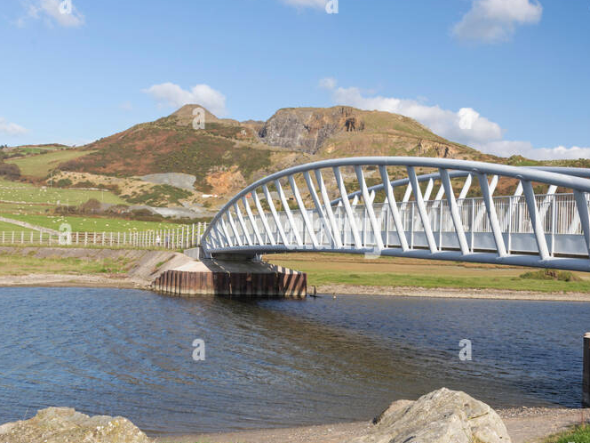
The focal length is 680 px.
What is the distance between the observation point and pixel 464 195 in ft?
85.5

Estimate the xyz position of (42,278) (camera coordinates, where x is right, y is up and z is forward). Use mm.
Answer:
(-20661, -4786, 56449)

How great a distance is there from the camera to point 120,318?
38115 mm

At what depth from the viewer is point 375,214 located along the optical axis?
32.1 m

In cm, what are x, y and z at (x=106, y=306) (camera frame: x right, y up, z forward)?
(-1194, -544, 4330)

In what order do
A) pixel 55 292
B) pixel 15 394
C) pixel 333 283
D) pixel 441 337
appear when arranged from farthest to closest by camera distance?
pixel 333 283 > pixel 55 292 > pixel 441 337 > pixel 15 394

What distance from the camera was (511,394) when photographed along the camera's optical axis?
21.2 metres

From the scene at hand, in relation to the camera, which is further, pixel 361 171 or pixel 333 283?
pixel 333 283

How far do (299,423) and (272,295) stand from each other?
40.8 m

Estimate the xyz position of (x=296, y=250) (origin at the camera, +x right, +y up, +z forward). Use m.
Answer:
(0.12, -1.81, 41.62)

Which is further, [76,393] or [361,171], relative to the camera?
[361,171]

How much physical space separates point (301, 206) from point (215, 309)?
12601 mm

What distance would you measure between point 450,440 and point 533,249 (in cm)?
1982

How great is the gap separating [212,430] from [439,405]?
10579 mm

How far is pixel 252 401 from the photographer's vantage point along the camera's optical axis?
19.6 m

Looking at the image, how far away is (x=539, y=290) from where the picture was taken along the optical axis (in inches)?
2259

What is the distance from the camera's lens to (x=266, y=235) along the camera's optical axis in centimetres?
5173

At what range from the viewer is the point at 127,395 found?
64.9 feet

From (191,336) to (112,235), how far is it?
47438 mm

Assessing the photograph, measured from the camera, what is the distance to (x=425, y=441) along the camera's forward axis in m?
5.72

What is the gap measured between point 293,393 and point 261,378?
2489mm

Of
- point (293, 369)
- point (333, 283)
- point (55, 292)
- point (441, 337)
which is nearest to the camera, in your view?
point (293, 369)

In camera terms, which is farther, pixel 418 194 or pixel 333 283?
pixel 333 283
